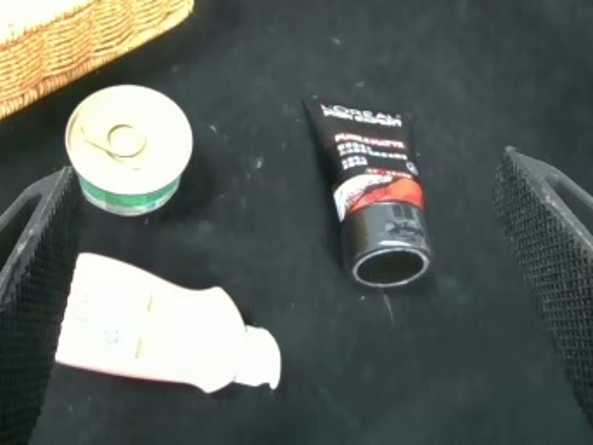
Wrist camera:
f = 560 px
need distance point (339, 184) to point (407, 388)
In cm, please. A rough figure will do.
12 centimeters
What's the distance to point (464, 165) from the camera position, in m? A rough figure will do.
0.39 meters
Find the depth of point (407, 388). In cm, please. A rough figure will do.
31 centimeters
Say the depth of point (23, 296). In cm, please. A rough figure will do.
9 centimeters
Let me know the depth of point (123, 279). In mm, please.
262 millimeters
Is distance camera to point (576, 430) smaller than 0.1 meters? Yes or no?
no
